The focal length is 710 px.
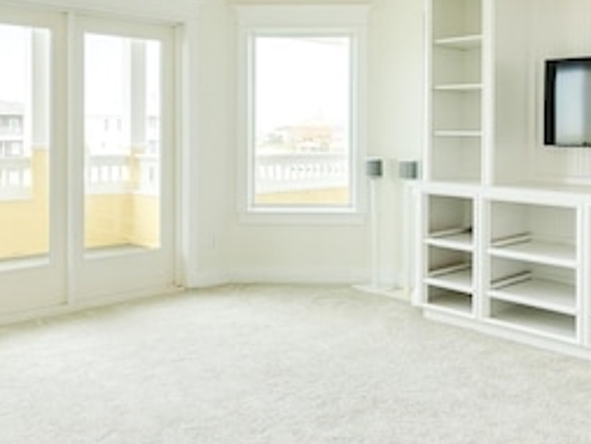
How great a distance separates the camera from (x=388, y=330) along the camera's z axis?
15.0 feet

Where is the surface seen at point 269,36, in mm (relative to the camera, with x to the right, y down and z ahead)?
(-210, -1518, 5611)

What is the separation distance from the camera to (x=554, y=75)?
4.48 meters

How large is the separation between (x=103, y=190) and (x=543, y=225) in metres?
3.10

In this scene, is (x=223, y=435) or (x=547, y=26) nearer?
(x=223, y=435)

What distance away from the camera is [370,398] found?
11.4 feet

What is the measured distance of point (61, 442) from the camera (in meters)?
3.00

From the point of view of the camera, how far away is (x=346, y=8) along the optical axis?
17.9 feet

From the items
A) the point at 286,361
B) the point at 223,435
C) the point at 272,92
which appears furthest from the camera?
the point at 272,92

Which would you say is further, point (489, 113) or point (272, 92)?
point (272, 92)

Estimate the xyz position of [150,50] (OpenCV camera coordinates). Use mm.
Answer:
(-1100, -1311, 5248)

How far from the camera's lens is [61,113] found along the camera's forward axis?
4.77 m

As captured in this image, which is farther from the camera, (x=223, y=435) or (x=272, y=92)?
(x=272, y=92)

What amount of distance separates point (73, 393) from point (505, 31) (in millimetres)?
3330

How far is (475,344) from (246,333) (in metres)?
1.38

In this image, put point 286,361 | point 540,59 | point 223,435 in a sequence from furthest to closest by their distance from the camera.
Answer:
point 540,59 → point 286,361 → point 223,435

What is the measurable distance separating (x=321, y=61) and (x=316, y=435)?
3.38 metres

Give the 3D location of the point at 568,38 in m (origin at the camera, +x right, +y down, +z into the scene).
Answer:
(1.81, -1.22, 4.59)

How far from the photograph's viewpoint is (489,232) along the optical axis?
4.52m

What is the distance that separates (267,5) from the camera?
5.49 meters

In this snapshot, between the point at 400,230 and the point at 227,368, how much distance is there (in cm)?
224

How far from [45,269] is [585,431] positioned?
3426 mm

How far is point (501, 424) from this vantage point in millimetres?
3201
